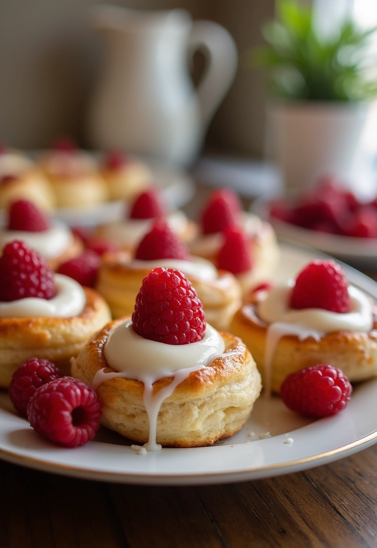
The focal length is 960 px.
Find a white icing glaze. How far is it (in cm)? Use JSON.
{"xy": [156, 365], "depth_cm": 29.8}
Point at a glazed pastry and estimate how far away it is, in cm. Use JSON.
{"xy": [168, 370], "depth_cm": 29.8}
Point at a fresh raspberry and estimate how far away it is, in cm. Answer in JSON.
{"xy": [168, 309], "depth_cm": 30.1}
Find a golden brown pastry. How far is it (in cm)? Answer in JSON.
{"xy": [188, 401], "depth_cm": 29.6}
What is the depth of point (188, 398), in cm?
29.4
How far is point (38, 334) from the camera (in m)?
0.33
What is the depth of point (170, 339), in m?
0.30
